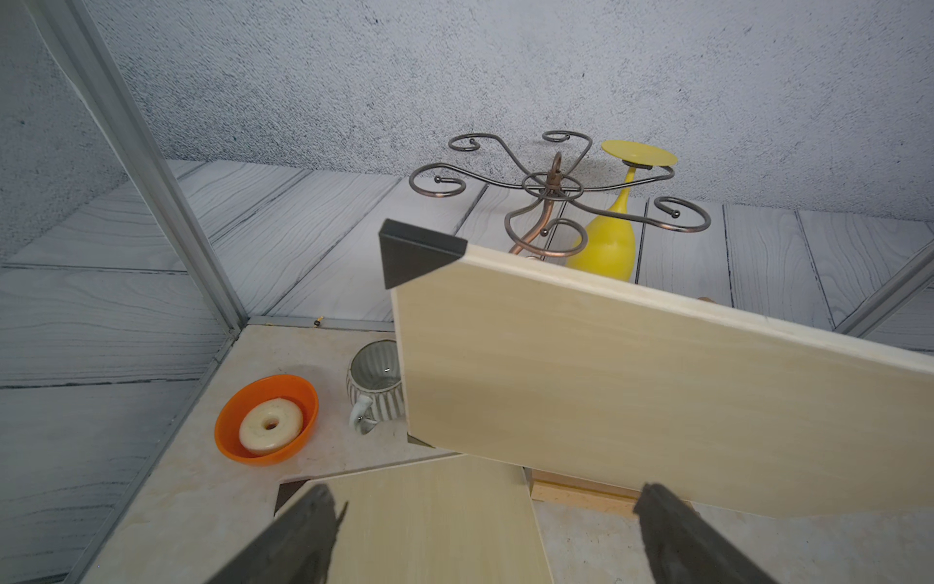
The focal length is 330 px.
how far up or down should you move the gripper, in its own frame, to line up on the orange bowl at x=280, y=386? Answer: For the arm to point straight at the orange bowl at x=280, y=386, its up/down shift in gripper coordinates is 7.5 inches down.
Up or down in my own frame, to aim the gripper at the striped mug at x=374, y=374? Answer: To aim directly at the striped mug at x=374, y=374, the end effector must shift, in its own frame, down.
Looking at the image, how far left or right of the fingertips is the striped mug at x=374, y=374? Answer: For the striped mug at x=374, y=374: 5.8 inches to the left.
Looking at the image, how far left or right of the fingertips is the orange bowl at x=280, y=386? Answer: For the orange bowl at x=280, y=386: 10.3 inches to the left.
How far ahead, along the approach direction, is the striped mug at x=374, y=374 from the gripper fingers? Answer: Approximately 12.4 inches.
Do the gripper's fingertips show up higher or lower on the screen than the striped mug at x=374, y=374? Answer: In the picture, the gripper's fingertips appear lower than the striped mug at x=374, y=374.
